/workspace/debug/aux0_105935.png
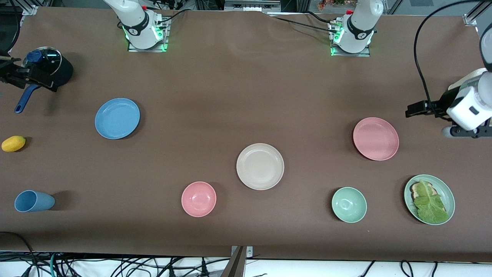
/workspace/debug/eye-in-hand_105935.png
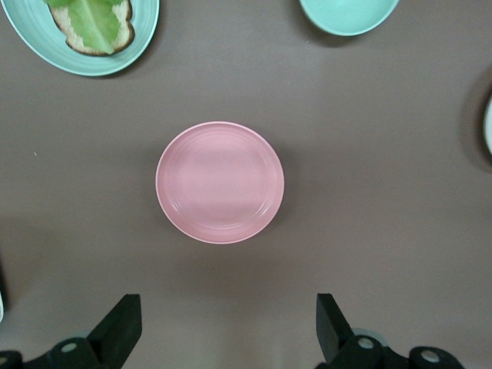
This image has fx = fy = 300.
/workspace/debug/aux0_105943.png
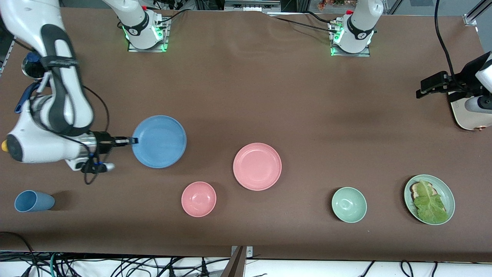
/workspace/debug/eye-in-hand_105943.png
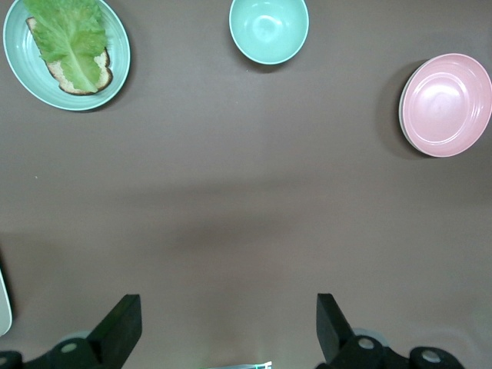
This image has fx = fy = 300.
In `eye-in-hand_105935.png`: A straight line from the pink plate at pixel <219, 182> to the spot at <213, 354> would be 35.9 cm long.
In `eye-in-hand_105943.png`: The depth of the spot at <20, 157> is 55.2 cm.
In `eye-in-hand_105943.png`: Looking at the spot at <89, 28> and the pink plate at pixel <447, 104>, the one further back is the pink plate at pixel <447, 104>.
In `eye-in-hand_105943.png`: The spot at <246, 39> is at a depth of 53.0 cm.
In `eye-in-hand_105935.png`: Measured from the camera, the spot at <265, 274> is 54.3 cm away.
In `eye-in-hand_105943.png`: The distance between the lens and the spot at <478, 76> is 59.0 cm.
